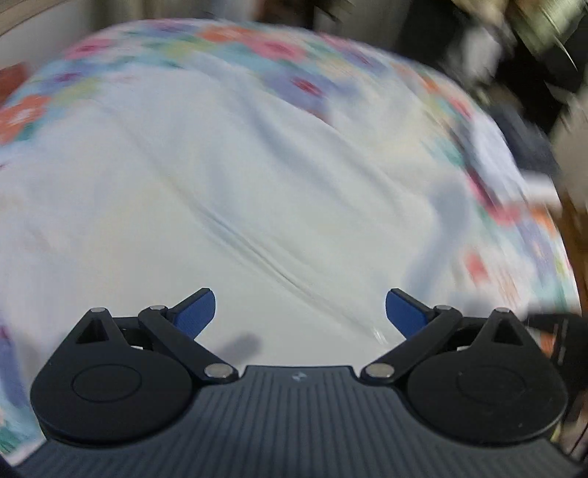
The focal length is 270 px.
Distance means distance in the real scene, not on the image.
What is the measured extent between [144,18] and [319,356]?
1.509 metres

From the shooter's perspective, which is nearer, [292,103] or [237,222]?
[237,222]

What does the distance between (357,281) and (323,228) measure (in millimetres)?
68

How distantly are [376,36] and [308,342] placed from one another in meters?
1.510

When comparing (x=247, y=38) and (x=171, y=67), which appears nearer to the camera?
(x=171, y=67)

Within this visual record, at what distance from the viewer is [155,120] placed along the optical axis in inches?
14.15

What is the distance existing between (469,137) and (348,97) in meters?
0.286

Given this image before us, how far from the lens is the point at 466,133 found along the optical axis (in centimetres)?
50.8

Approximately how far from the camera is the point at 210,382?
5.8 centimetres

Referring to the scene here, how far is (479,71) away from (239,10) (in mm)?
1252

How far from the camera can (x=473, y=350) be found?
0.197ft

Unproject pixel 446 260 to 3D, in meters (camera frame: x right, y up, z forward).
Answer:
(0.194, -0.044, 0.317)

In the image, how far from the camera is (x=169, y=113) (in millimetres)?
374

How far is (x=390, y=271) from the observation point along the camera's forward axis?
0.917 ft

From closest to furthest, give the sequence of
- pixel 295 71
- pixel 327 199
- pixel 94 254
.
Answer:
pixel 94 254, pixel 327 199, pixel 295 71

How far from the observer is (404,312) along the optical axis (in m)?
0.115

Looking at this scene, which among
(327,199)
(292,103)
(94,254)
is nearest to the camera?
(94,254)

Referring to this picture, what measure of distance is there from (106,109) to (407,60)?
127.6cm

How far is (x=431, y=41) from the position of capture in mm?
980

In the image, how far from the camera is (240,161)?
32.8cm

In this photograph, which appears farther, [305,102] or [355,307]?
[305,102]

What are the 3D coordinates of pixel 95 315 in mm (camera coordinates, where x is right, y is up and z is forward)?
(-76, -33, 77)

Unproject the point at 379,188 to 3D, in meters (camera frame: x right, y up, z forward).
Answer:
(0.108, 0.050, 0.351)
